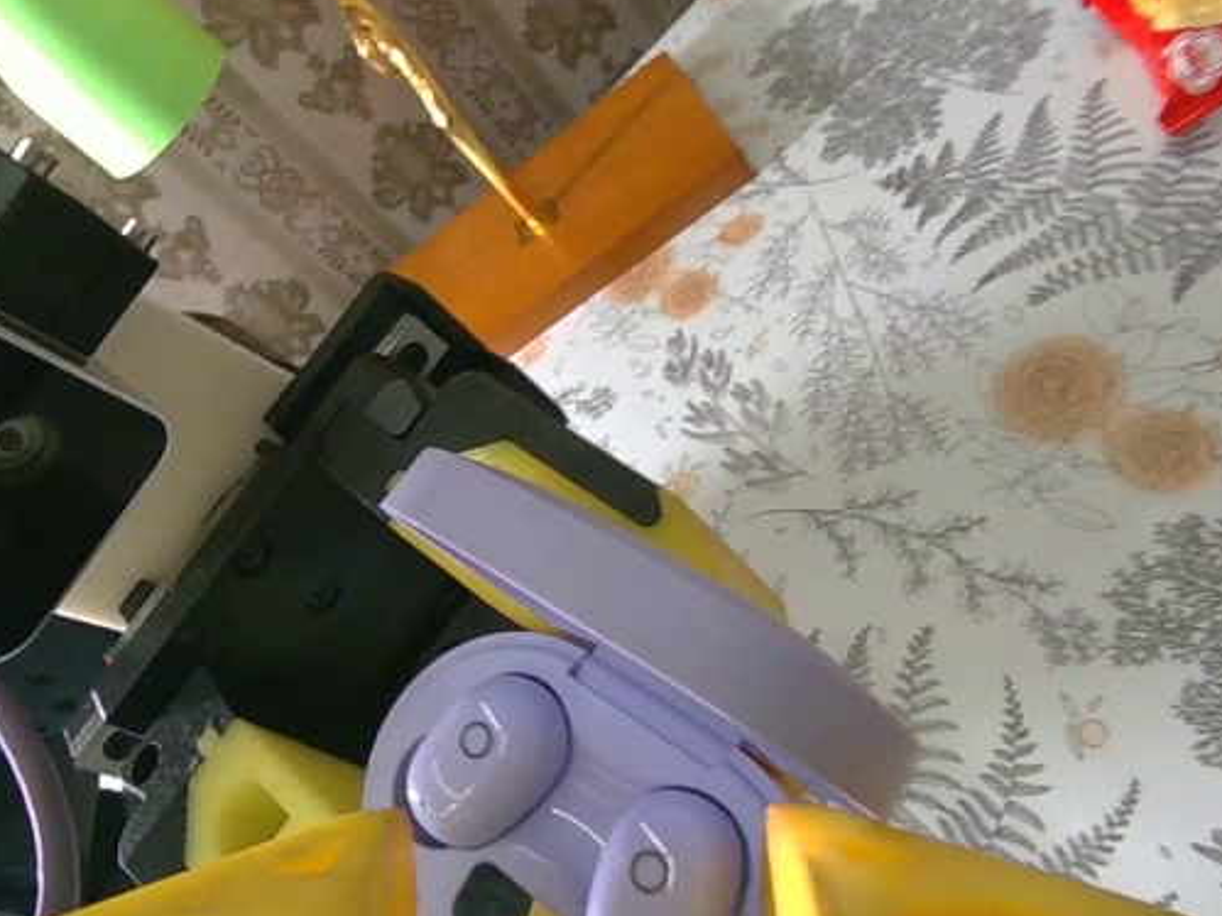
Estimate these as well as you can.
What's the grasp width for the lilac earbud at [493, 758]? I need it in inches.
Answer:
0.8
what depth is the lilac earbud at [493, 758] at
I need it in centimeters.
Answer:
10.8
